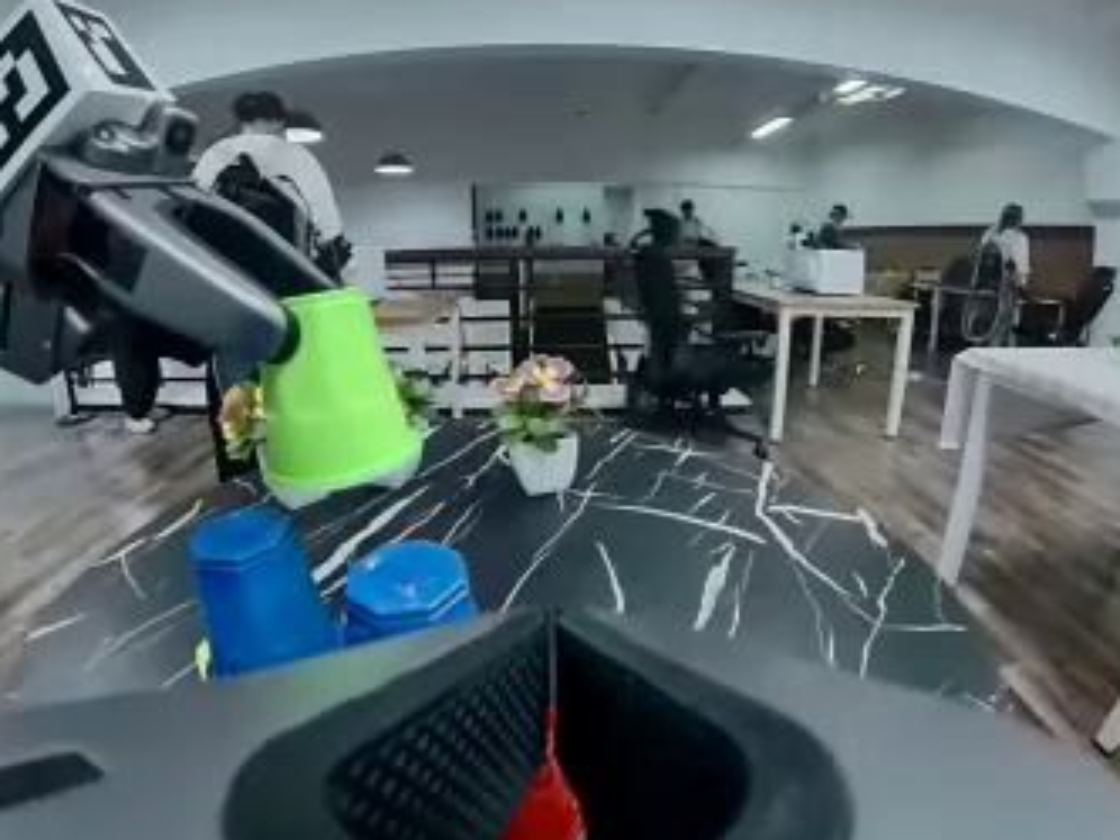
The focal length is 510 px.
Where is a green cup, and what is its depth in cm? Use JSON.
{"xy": [342, 433], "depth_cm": 19.7}
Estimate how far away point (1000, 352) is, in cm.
114.5
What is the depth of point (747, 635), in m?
0.34
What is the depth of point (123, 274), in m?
0.16
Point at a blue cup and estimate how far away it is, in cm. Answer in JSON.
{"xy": [403, 588], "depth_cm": 17.3}
